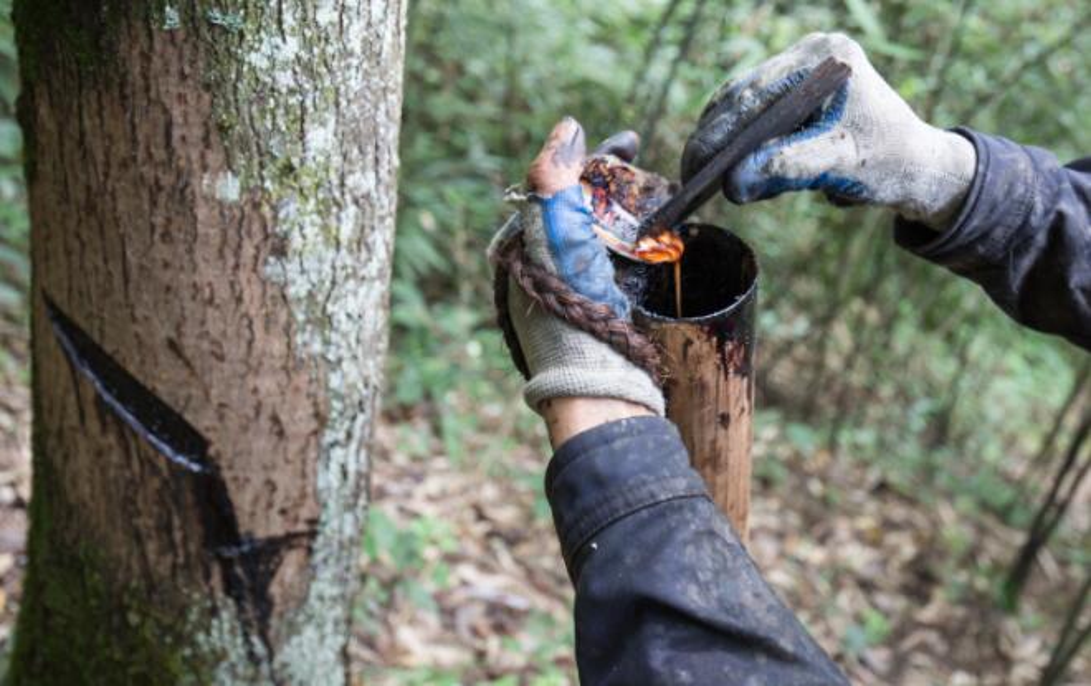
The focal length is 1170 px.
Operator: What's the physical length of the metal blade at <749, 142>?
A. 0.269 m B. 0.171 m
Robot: B
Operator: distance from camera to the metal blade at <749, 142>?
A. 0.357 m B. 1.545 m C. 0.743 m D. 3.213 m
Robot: C
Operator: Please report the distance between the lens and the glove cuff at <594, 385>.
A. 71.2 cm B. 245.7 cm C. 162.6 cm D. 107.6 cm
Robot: A
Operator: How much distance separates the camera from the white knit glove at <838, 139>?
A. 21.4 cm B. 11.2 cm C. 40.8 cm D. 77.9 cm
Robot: D
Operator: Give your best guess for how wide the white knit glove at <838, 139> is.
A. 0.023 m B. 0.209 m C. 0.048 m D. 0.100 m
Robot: D
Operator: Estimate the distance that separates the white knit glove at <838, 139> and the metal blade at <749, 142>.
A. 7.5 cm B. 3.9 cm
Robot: A
